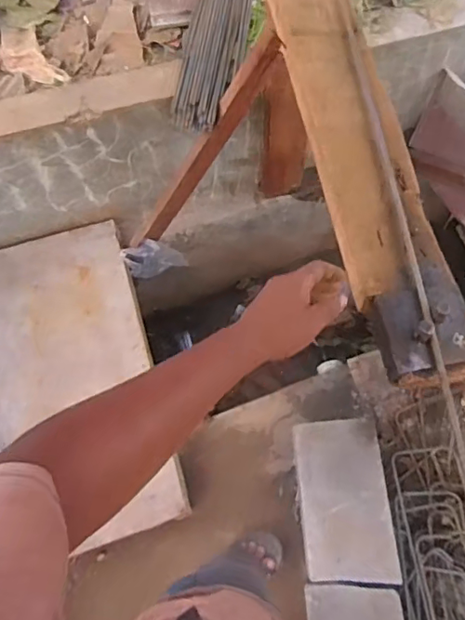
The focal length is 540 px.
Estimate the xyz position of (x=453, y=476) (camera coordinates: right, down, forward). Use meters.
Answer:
(0.524, 0.382, 1.337)

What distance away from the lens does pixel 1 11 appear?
4.505 feet

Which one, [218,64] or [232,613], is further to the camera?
[218,64]

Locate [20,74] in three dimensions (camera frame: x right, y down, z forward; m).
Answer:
(-0.531, -0.593, 1.300)

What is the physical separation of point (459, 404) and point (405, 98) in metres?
0.901

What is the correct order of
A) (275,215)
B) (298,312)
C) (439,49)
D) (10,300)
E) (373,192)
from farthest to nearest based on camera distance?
(275,215) → (10,300) → (439,49) → (373,192) → (298,312)

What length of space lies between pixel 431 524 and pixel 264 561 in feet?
1.277

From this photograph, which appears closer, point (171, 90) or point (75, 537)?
point (75, 537)

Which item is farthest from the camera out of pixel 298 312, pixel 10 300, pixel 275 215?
pixel 275 215

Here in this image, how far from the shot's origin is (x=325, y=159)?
692 millimetres

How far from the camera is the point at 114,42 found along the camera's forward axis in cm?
134.0

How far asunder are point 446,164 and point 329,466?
915 millimetres

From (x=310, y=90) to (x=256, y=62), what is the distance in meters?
0.400

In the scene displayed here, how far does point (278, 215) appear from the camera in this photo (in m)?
1.770

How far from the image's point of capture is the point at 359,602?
121.2 cm

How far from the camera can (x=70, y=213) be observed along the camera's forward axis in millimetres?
1559

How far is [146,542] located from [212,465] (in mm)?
218

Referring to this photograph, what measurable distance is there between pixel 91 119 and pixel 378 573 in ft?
3.924

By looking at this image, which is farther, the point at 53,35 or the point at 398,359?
the point at 53,35

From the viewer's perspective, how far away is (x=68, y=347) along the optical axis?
1.482 metres

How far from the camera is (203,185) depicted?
5.368ft

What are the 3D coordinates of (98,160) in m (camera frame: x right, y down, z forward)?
(-0.352, -0.398, 1.386)

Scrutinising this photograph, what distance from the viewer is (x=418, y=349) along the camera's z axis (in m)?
0.588
